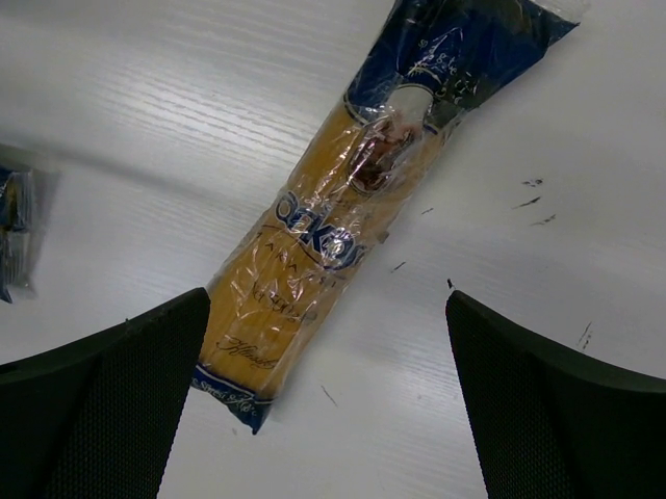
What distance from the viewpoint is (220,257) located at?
0.25m

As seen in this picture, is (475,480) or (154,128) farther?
(475,480)

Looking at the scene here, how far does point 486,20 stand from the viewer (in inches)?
6.80

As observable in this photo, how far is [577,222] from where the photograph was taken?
22.7 cm

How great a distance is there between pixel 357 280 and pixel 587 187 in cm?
13.8

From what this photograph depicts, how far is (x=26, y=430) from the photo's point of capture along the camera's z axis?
6.4 centimetres

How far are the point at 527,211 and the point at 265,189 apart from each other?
0.489ft

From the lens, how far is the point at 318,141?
0.670 feet

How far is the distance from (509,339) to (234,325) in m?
0.16

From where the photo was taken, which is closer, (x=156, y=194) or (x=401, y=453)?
(x=156, y=194)

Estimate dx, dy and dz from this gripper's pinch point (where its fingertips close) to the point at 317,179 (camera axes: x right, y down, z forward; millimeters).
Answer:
(-6, -52, 53)

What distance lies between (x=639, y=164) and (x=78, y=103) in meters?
0.32

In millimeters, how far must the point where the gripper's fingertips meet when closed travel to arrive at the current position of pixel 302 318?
76

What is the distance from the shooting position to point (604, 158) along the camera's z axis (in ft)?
0.72

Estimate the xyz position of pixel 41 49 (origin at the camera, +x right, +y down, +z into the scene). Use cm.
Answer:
(-17.4, -11.4, 23.4)

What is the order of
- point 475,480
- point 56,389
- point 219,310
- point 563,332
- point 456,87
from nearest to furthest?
point 56,389
point 456,87
point 219,310
point 563,332
point 475,480

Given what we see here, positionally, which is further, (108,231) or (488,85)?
(108,231)

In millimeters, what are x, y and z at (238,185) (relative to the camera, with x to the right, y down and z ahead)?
(-61, -36, 240)

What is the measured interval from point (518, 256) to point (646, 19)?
0.13 meters

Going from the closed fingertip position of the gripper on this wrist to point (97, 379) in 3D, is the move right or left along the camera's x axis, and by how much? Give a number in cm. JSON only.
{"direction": "left", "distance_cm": 4.4}

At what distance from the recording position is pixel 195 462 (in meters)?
0.28

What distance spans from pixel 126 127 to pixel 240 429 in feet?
0.68

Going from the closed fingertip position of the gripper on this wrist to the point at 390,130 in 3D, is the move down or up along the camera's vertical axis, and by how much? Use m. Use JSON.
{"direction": "up", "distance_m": 0.073}

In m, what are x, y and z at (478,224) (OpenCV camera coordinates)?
(0.077, -0.013, 0.232)

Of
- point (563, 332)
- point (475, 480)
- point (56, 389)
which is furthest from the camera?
point (475, 480)

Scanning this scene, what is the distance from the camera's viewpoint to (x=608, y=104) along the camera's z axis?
0.21 metres

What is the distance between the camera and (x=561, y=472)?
0.238 ft
